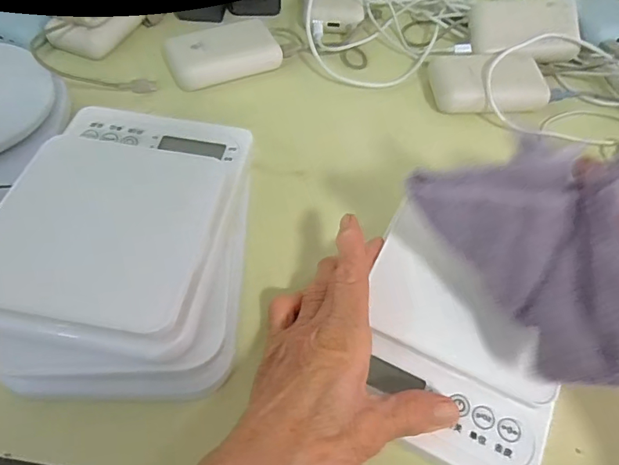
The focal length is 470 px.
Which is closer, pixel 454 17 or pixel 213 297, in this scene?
pixel 213 297

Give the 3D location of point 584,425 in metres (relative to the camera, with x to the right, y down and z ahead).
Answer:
(0.169, 0.119, 0.287)

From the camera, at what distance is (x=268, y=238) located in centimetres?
35.2

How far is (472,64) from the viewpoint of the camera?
435 mm

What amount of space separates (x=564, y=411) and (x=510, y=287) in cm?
10.4

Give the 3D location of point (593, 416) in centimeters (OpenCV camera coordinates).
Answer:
(17.7, 11.4, 29.0)

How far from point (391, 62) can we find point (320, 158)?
149 mm

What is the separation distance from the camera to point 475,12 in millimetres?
471

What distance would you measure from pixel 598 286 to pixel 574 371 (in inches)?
1.74

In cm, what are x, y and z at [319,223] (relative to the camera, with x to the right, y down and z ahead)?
(0.7, -0.7, 36.3)

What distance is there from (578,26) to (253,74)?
1.065ft

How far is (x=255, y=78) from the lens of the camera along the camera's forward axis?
17.78 inches

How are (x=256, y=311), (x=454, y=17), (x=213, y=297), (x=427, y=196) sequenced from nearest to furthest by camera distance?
(x=427, y=196) < (x=213, y=297) < (x=256, y=311) < (x=454, y=17)

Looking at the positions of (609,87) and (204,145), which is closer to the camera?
(204,145)

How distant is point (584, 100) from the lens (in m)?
0.45

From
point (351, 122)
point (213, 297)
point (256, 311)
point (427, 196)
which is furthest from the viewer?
point (351, 122)

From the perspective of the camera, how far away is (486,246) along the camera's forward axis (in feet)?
0.82

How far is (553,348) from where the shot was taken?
235 millimetres

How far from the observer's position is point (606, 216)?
0.23 m

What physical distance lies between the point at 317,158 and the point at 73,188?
0.19 meters

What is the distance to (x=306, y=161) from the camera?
398mm

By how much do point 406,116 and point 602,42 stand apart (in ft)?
0.70
